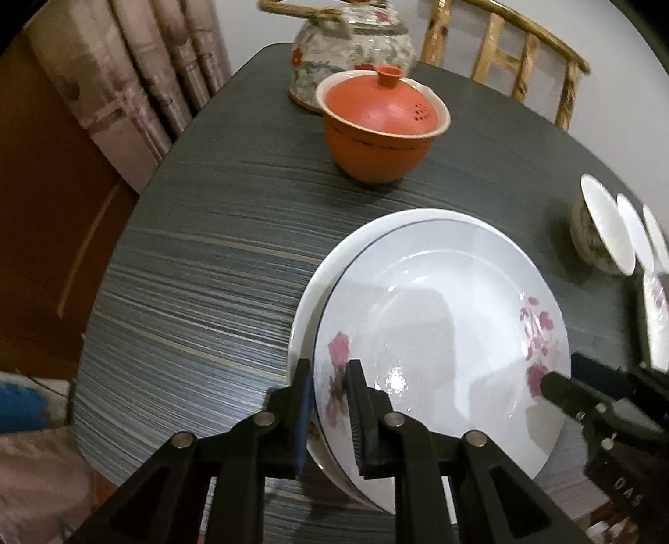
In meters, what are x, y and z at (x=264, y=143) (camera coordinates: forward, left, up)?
(0.219, 0.063, 0.118)

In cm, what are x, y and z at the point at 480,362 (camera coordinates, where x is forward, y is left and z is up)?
(14.9, -9.5, -5.7)

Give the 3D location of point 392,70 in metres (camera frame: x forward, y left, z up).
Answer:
(0.132, -0.037, 0.127)

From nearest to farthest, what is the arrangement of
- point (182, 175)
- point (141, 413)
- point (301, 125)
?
point (141, 413)
point (182, 175)
point (301, 125)

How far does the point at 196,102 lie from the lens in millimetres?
557

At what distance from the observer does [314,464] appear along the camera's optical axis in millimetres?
131

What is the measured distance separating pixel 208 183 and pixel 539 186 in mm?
341

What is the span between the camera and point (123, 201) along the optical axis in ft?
2.020

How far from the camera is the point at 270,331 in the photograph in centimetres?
16.0

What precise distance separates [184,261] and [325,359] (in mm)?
128

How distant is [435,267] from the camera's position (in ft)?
0.520

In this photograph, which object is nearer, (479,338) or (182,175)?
(479,338)

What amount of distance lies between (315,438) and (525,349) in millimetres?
151

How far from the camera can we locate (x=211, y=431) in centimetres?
13.3

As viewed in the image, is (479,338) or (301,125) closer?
(479,338)

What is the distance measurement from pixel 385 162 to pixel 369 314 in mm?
97

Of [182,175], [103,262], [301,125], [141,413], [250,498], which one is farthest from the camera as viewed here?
[103,262]

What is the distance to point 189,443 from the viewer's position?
58mm

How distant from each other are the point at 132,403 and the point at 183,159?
215mm

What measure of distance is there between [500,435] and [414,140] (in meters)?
0.194

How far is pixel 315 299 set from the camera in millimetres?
133

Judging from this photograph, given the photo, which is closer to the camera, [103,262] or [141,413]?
[141,413]

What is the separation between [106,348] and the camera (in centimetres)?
14.4
